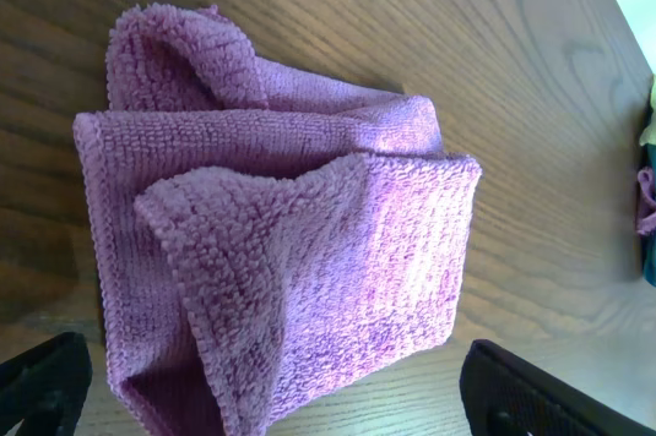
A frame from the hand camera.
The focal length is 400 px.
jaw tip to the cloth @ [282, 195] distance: 3.9 cm
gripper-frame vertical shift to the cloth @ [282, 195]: up by 3.5 cm
